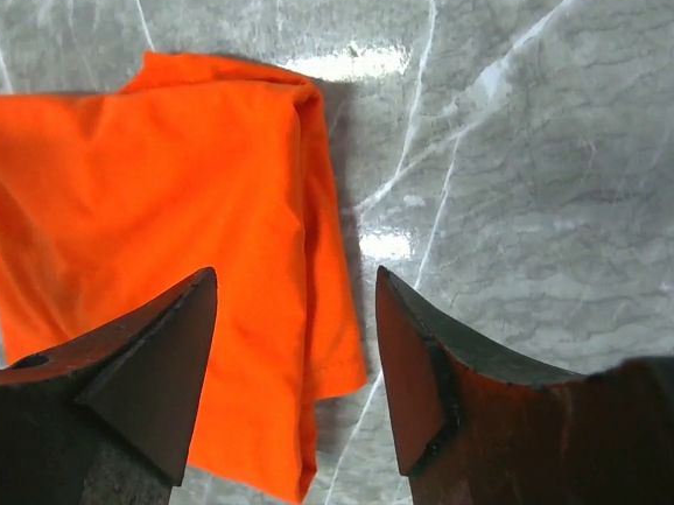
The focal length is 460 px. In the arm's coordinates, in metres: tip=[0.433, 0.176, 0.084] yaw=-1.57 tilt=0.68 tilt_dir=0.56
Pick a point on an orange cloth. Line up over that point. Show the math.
Orange cloth: pixel (99, 198)
Where the gripper would land: (359, 221)
Error right in the image ~ -0.122 m
Error up in the image ~ 0.006 m
Image right, in the arm's axes = (cos(yaw), sin(yaw)) = (cos(-1.57), sin(-1.57)) = (0.001, -1.000)
Image up, in the arm's axes = (-sin(yaw), cos(yaw)) = (1.000, 0.001)
Move = error right * image right + error up * image up = -0.122 * (0.001, -1.000) + 0.006 * (1.000, 0.001) = (0.006, 0.122) m
New position = tip + move = (0.433, 0.176) + (0.006, 0.122) = (0.439, 0.298) m
Length of the move = sqrt(0.006**2 + 0.122**2) = 0.122 m
Lined up before the move (within 0.02 m)? 0.122 >= 0.02, so no
